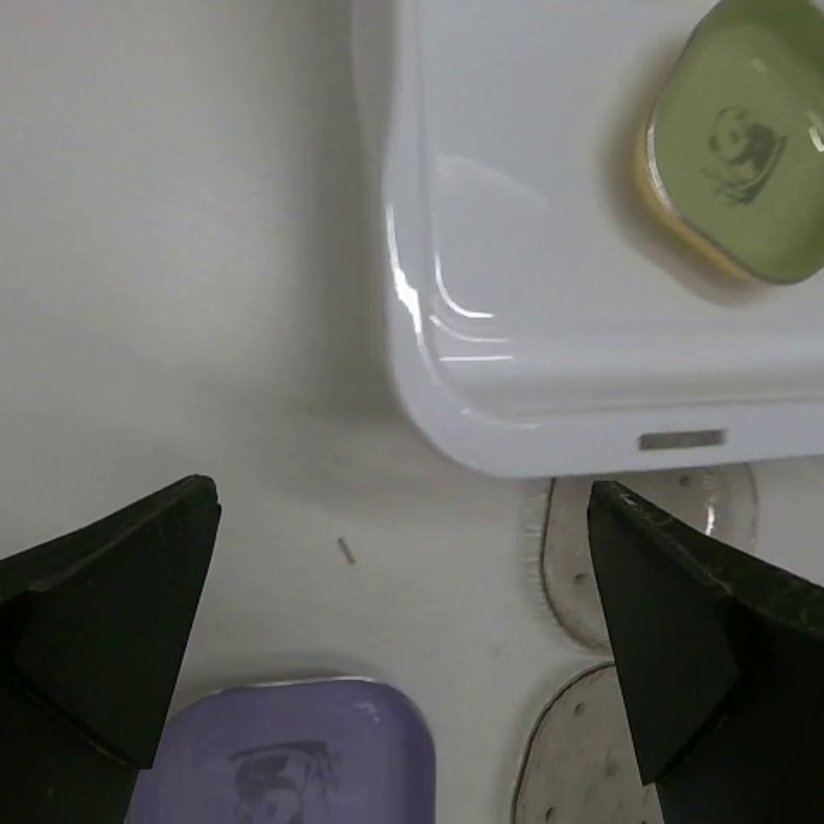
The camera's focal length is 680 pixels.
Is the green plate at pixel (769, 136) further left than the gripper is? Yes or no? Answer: No.
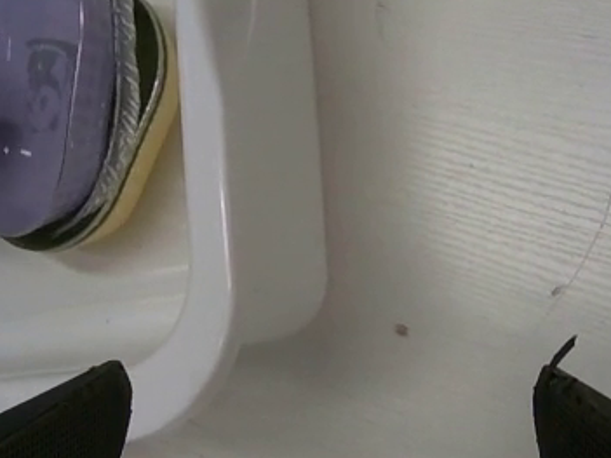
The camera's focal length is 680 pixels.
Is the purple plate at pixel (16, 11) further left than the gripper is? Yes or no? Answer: Yes.
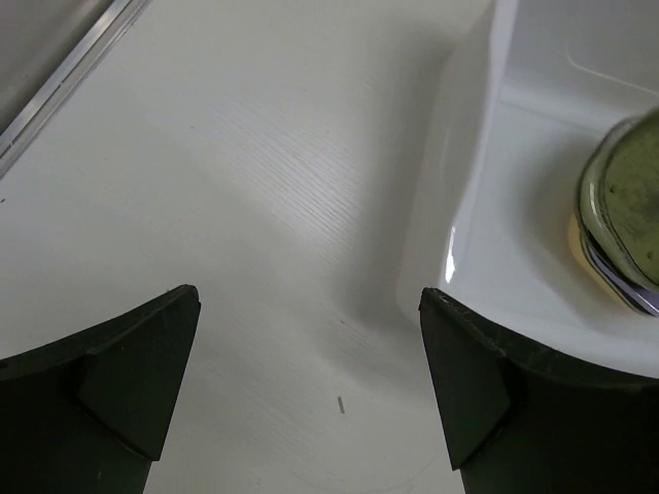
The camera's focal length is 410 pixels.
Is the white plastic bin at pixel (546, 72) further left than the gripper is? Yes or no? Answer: No.
